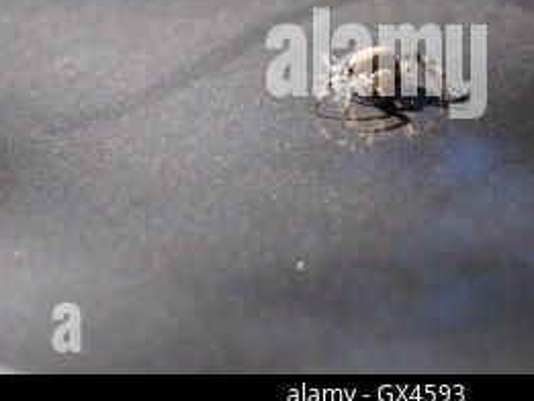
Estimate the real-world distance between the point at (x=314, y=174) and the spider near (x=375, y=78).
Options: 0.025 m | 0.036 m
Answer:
0.025 m
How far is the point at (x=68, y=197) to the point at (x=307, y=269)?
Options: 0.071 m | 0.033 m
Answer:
0.033 m
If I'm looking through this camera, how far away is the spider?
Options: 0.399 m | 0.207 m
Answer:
0.207 m
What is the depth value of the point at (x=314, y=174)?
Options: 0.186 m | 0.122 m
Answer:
0.186 m
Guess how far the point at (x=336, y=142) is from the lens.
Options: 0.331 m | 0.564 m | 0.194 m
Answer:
0.194 m
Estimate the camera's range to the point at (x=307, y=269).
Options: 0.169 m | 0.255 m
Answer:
0.169 m
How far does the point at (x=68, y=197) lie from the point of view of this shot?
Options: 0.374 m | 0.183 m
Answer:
0.183 m
